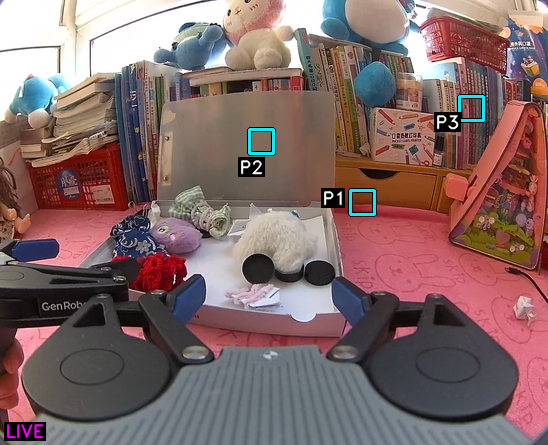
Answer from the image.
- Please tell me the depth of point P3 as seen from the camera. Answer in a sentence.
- That's 35.4 cm.
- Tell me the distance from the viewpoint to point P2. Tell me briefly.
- Depth: 40.9 cm.
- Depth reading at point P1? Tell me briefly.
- Maybe 43.1 cm.
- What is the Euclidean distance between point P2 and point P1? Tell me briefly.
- ~20.3 cm
